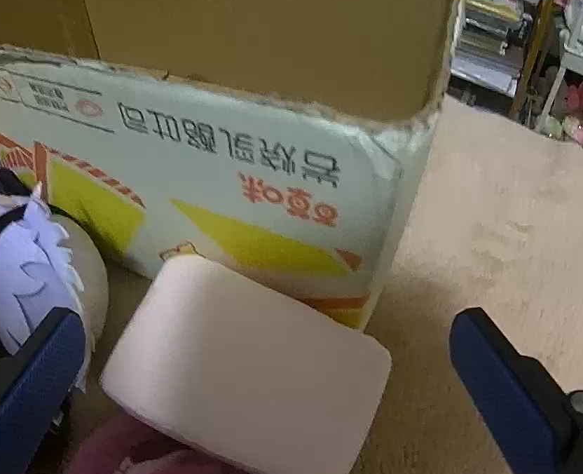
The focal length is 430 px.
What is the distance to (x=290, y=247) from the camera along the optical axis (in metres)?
0.121

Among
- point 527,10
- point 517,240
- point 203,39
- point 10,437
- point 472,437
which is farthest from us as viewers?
point 527,10

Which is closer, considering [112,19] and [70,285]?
[70,285]

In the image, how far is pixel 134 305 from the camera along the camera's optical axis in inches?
7.00

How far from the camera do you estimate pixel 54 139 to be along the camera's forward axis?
0.127 m

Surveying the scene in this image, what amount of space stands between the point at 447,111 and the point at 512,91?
2.209 ft

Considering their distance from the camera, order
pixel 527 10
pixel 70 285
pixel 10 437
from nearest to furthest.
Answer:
pixel 10 437
pixel 70 285
pixel 527 10

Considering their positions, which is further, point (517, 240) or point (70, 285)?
point (517, 240)

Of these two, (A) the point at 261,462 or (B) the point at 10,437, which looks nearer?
(B) the point at 10,437

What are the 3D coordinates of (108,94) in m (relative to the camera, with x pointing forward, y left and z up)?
(0.097, 0.046, 0.035)

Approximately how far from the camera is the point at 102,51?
281mm

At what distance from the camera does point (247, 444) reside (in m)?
0.108

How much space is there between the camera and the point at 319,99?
0.245 meters

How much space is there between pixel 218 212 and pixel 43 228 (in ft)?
0.205

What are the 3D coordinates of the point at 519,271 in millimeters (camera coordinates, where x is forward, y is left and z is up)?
(190, -111, -19)

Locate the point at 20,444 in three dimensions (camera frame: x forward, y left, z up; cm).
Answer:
(6.6, 5.2, -4.3)

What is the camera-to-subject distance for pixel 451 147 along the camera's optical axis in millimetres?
240

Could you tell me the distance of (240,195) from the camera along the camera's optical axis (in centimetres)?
11.0

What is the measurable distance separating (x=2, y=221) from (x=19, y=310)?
3.2 centimetres

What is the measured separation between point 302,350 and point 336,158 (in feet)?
0.194

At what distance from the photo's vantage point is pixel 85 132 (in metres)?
0.116

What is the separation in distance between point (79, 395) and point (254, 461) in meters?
0.089
